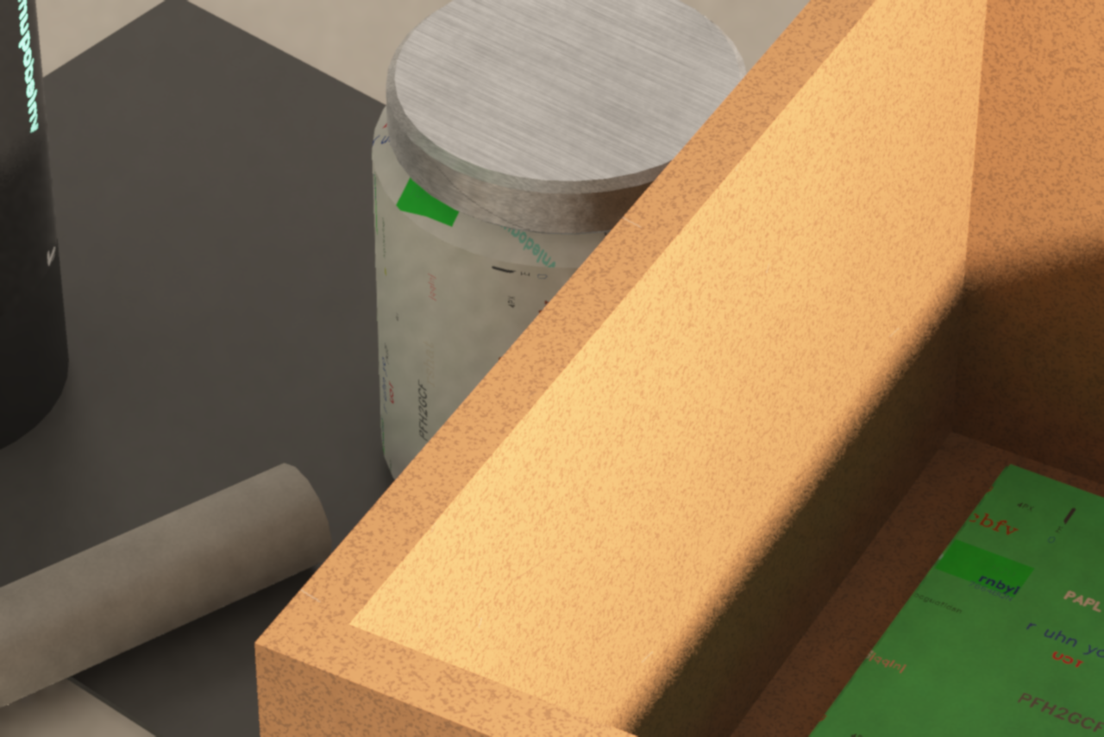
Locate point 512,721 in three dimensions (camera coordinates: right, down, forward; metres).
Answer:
(-0.007, 0.060, 0.728)

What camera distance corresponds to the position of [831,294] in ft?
3.032

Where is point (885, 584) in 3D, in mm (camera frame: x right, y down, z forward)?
(78, 50, 998)

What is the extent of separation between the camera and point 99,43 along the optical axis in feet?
3.823

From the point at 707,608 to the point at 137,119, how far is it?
0.290 m

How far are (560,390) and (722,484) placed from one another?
4.23 inches

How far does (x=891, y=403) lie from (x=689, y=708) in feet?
0.333

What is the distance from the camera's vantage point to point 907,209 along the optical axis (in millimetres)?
953

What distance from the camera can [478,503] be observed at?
0.782 meters

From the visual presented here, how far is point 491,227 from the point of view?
3.109 ft

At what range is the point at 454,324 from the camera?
0.965 meters

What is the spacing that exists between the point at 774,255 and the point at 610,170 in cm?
6.7

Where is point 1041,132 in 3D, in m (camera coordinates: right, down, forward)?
(0.111, -0.054, 0.970)

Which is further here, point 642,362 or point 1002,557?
point 1002,557

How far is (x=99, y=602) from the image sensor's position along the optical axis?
0.965m

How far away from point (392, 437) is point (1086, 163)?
177 mm

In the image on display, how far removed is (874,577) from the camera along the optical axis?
3.279 ft

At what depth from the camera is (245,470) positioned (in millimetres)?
1032

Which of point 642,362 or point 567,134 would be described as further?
point 567,134

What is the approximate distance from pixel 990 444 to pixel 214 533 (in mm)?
193
